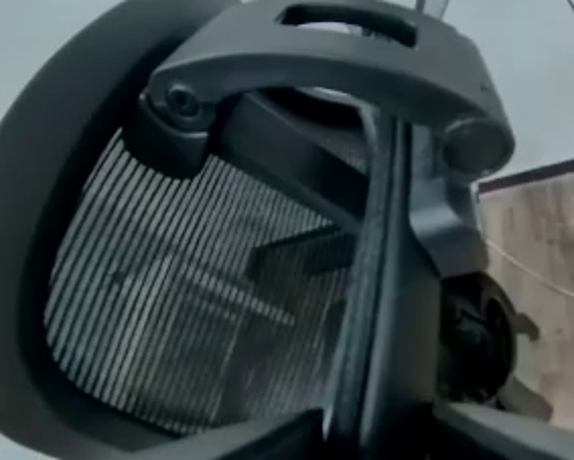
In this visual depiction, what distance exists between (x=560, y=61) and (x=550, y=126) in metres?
0.24

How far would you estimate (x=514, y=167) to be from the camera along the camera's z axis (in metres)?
0.96

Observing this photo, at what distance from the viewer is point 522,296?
0.79 meters

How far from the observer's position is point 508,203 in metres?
0.99

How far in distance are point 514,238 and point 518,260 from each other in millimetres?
97

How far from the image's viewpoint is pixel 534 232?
859 millimetres

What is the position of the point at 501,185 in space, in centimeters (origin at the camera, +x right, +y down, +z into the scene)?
(84.4, -19.9, 102.8)

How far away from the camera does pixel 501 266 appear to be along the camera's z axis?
897 mm

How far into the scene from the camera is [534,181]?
3.100 ft

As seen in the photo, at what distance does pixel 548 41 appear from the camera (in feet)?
2.05

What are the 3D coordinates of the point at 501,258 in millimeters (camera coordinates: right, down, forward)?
(759, 91, 912)

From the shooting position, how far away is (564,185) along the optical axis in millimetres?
838
